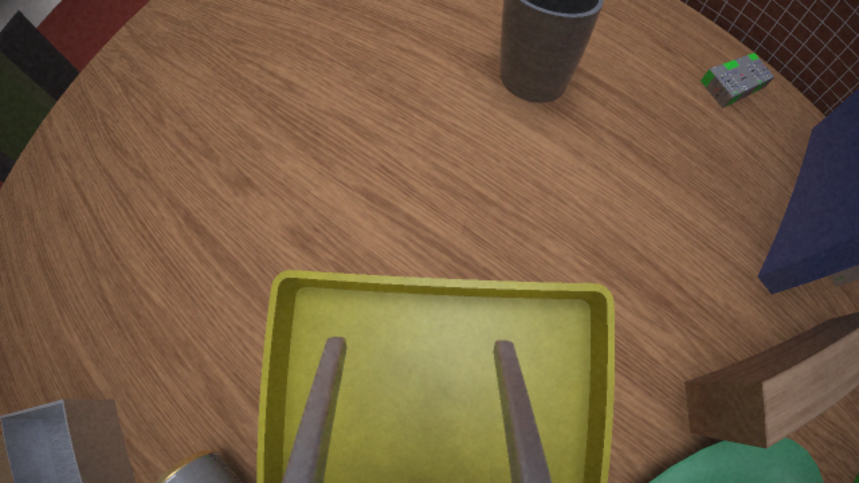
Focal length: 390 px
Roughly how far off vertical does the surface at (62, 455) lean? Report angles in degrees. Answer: 90
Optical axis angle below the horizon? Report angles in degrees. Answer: 72
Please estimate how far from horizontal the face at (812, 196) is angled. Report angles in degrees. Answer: 90
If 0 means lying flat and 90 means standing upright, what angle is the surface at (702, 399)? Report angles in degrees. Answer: 90
